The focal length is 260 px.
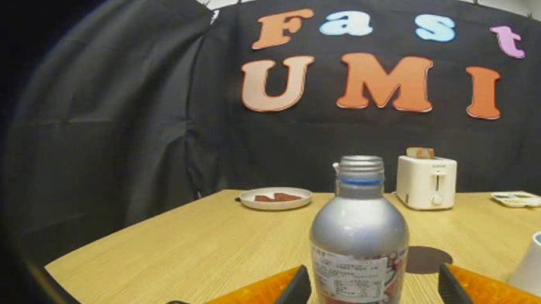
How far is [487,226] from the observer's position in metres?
0.34

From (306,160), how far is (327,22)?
589 millimetres

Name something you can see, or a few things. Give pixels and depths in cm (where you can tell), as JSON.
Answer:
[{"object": "table", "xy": [188, 253], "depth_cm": 35.8}, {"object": "toaster", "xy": [426, 181], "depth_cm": 50.4}, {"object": "bottle", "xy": [359, 251], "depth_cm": 13.2}, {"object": "dark coaster", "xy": [428, 259], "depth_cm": 26.7}, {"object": "plate", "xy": [275, 198]}]

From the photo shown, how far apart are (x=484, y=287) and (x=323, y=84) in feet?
2.73

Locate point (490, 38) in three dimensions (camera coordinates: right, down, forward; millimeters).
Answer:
(723, -531, 591)

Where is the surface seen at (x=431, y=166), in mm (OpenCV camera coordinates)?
(364, 33, 499)

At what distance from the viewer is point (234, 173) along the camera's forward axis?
957 millimetres

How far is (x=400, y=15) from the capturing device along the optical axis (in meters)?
0.72

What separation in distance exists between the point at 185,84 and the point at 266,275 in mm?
897

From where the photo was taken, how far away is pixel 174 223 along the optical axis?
0.53 m

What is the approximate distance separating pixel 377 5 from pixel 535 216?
3.111 feet

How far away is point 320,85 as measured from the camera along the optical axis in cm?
83.3

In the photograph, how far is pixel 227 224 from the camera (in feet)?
1.65

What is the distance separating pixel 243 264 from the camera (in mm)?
315

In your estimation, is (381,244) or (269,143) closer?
(381,244)

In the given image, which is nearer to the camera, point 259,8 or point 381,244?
point 381,244

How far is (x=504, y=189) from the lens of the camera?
0.58m

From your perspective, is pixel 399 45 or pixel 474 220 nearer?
pixel 474 220
